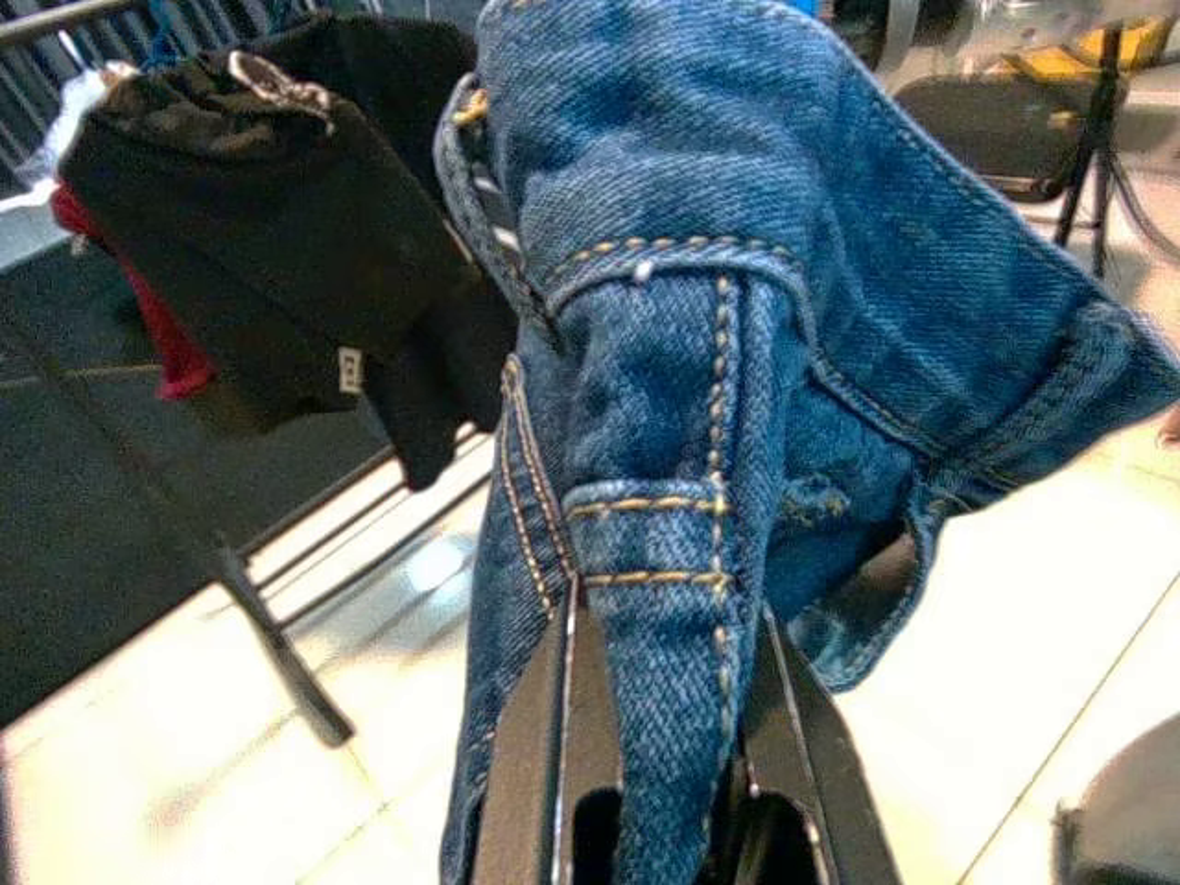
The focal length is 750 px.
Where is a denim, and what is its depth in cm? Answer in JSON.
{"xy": [801, 349], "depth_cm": 8.9}
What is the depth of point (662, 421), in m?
0.080
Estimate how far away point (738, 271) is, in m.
0.083
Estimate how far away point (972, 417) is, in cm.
12.5
